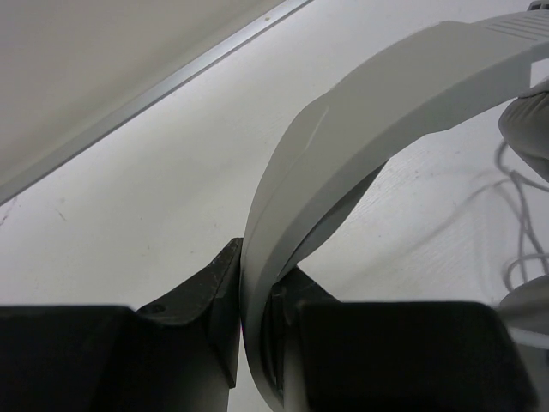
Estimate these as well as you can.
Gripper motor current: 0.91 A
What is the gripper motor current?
0.91 A

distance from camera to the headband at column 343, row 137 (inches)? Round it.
3

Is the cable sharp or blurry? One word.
Blurry

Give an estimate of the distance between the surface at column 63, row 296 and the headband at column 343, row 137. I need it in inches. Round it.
19

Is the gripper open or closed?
The gripper is mostly closed.

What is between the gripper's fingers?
A curved, pale grey band

